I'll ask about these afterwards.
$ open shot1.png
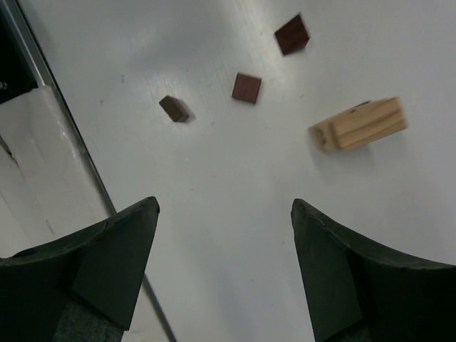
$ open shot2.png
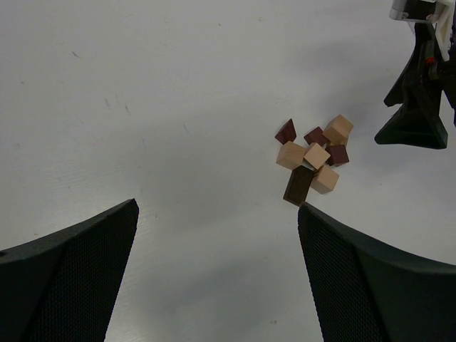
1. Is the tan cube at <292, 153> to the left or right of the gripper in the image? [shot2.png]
right
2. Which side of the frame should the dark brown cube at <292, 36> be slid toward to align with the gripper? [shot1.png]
left
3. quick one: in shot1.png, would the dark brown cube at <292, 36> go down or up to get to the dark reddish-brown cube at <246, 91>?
down
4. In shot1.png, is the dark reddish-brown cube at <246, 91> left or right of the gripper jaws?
right
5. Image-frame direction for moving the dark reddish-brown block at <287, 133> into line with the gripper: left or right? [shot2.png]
left
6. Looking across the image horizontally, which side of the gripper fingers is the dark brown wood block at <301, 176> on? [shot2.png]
right
